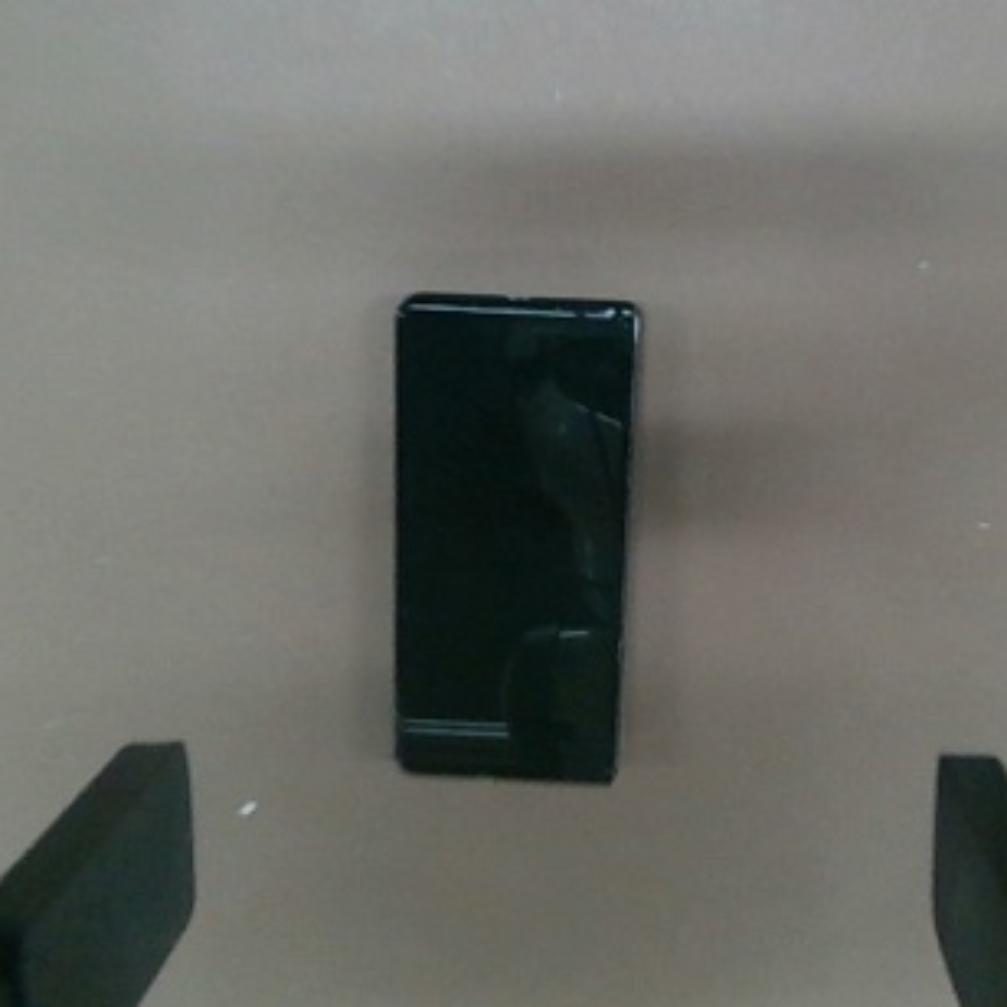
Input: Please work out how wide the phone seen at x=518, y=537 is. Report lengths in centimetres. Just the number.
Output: 7.1
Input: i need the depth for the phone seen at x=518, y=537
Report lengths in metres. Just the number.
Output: 0.386
